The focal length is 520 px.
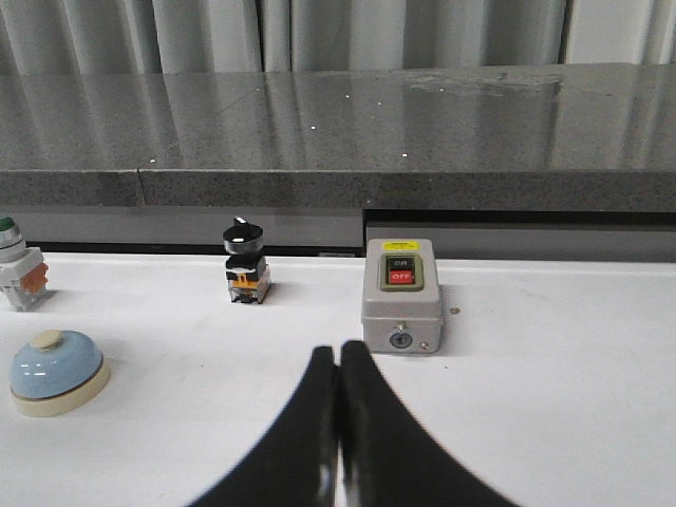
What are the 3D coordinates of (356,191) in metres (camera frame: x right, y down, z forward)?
(0.021, -0.047, 0.497)

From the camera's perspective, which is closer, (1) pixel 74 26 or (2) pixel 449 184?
(2) pixel 449 184

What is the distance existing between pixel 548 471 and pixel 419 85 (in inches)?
27.68

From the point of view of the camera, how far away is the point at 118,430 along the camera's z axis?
342 millimetres

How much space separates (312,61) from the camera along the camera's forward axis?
108.4cm

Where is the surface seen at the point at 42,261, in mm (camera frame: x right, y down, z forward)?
(-267, 18, 480)

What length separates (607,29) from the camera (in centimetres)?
98.1

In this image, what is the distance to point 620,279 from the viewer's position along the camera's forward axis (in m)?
0.479

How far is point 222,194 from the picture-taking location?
516 millimetres

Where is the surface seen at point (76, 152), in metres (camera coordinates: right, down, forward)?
(-0.284, -0.098, 0.578)

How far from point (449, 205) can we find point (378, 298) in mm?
154

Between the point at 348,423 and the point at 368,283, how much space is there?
31.6cm

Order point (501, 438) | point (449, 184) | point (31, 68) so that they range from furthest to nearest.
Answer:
point (31, 68), point (449, 184), point (501, 438)

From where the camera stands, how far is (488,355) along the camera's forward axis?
39.1 centimetres

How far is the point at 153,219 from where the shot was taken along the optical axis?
549mm

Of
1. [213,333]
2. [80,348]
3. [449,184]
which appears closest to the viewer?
[80,348]

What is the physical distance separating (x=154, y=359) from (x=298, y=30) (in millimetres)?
817

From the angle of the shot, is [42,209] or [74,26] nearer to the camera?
[42,209]

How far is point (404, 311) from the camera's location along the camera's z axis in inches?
14.80

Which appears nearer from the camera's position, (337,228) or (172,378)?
(172,378)

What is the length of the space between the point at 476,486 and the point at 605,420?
0.319 metres

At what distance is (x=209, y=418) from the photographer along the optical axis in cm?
34.8

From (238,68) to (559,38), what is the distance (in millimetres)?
641
